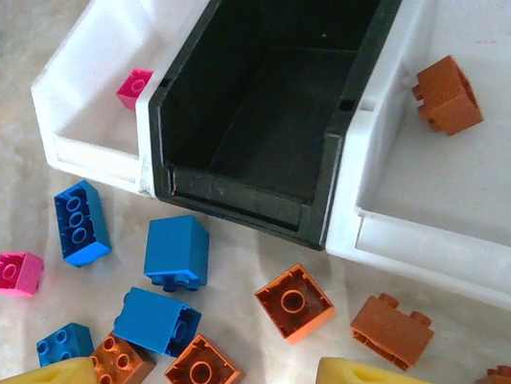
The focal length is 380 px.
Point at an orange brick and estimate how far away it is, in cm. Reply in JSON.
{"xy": [448, 93], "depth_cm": 21.0}
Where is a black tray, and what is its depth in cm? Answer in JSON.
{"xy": [251, 197], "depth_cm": 22.3}
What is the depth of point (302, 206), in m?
0.203
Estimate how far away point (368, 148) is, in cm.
17.4
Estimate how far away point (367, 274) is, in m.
0.221
